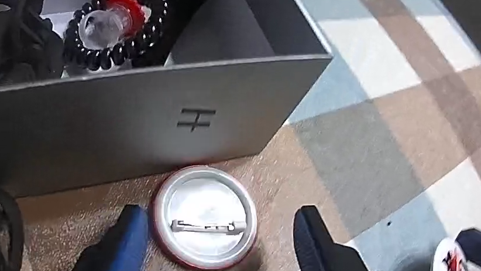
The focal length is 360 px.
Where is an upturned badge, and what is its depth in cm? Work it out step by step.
Position in the image: (202, 218)
Edge pixels: (161, 185), (248, 253)
Span in pixels = sqrt((248 - 161)**2 + (253 - 185)**2) = 110 px
Actual span ~ 4.1 cm
Distance from the camera = focal length * actual span / span in pixels = 360 * 4.1 / 110 = 13.4 cm
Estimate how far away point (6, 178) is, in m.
0.107
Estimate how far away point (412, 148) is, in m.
0.191
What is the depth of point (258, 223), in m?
0.141
